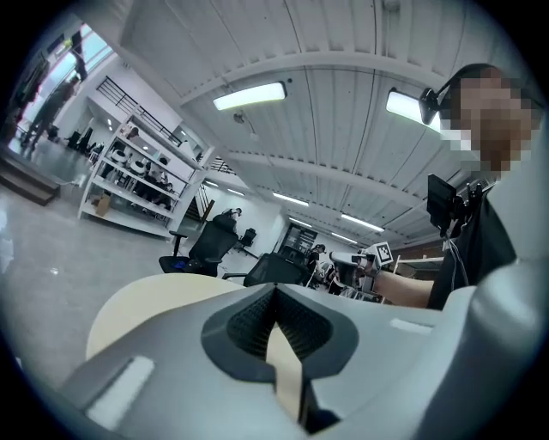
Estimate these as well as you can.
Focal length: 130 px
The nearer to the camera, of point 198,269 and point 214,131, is point 198,269.
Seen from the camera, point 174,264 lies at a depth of 1.13 meters.
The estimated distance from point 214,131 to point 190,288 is 3.66 meters.
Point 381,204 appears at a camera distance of 2.54 meters.
